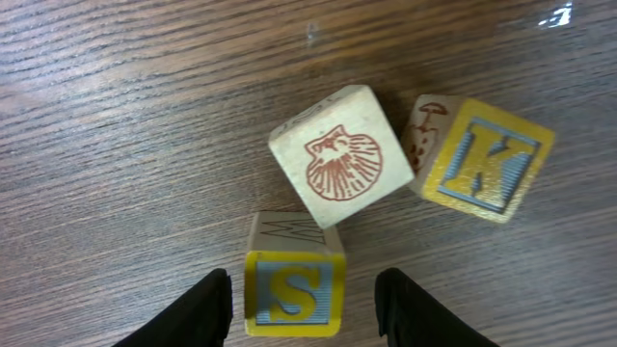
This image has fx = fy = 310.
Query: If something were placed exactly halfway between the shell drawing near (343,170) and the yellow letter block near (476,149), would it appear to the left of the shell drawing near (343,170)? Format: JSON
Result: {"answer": "no"}
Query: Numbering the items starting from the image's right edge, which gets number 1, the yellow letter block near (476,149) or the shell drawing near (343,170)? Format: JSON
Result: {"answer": "the yellow letter block"}
